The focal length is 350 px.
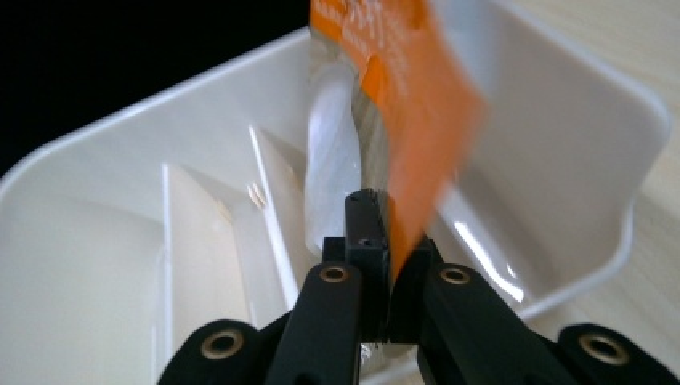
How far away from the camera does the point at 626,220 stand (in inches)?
4.47

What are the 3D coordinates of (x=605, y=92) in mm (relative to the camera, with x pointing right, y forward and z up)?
(82, 107, 31)

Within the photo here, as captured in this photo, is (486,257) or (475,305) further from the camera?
(486,257)

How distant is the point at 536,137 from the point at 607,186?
37 mm

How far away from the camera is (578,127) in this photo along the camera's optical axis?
0.12m

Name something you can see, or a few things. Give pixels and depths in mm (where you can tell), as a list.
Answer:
- tray (97, 241): 189 mm
- orange bag (417, 97)

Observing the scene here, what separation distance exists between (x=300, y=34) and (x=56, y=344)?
0.567ft

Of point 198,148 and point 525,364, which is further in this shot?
point 198,148

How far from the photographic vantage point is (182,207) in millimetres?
174

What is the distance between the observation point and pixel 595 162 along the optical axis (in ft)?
0.40

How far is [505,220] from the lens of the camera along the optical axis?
0.18m

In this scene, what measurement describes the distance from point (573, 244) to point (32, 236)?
238 mm

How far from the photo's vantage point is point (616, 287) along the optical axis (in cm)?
15.3

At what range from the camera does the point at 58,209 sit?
0.569ft

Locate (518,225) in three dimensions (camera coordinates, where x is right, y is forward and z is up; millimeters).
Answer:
(92, 177, -17)

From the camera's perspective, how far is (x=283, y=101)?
18.4cm

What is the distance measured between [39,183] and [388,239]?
178 millimetres

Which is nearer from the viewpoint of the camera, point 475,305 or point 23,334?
point 475,305
